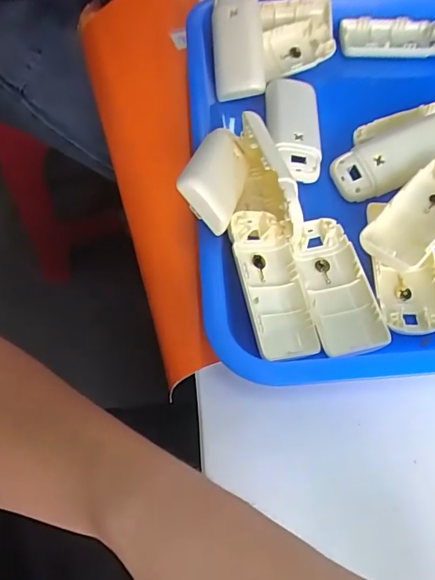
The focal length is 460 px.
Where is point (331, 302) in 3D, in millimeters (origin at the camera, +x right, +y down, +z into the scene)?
(81, 9, 321)

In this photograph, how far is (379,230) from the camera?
32.8 centimetres

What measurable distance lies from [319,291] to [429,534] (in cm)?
16.6

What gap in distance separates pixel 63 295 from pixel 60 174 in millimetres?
420

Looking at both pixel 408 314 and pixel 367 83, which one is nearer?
pixel 408 314

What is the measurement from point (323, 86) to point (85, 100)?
354 millimetres

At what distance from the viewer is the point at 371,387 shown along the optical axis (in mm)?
294

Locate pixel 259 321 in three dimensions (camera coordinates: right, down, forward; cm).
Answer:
(2.7, 2.0, 29.0)

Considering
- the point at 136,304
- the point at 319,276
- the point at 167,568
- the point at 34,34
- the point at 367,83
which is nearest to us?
the point at 167,568

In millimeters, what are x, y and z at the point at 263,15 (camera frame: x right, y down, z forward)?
(43, -252, 432)

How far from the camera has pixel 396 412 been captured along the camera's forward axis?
0.288 m

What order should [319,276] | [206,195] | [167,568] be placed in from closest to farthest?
1. [167,568]
2. [206,195]
3. [319,276]

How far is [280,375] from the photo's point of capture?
0.271 m

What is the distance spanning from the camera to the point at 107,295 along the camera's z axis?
133.7 cm

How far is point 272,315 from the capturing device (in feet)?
1.006

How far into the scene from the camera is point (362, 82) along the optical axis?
1.518 feet

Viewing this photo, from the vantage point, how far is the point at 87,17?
0.529m

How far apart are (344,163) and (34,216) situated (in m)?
1.014

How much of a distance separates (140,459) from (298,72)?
377 mm

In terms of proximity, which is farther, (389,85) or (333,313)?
(389,85)

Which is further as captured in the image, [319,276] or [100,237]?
[100,237]

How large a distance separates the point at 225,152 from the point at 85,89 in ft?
1.351

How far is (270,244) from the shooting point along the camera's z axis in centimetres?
32.8
